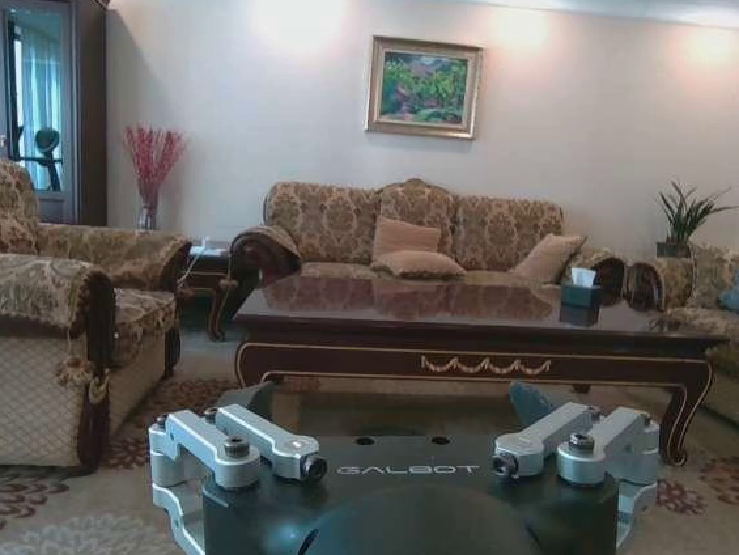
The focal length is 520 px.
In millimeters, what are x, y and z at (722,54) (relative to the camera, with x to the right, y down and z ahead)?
(2737, -1730, 3962)

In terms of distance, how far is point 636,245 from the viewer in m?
4.10

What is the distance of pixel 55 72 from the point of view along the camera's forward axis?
3211mm

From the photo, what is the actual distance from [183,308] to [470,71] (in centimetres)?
271.4

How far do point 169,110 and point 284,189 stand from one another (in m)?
1.05

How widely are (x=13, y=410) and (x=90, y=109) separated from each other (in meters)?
2.54

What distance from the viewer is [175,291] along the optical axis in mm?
2318

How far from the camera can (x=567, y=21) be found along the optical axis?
381.4cm

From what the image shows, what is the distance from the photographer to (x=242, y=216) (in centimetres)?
380.7

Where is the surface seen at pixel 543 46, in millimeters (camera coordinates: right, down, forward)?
(1301, -1729, 3824)

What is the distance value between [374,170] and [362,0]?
3.976 ft

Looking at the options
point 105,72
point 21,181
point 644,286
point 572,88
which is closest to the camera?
point 21,181

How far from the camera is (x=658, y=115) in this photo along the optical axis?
3975 mm

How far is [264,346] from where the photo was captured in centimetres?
170.6

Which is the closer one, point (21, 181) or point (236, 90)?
point (21, 181)

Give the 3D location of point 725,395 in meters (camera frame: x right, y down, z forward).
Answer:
(1.610, 0.536, 2.325)

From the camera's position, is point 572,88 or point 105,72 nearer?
point 105,72

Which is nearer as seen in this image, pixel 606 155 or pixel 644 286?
pixel 644 286

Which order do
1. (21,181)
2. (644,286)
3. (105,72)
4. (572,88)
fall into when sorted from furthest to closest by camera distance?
1. (572,88)
2. (105,72)
3. (644,286)
4. (21,181)

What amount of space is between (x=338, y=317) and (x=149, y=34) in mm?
3002

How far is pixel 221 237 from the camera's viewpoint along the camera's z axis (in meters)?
3.81

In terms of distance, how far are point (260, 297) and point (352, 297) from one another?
0.37m

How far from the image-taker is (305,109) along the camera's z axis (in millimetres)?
3747
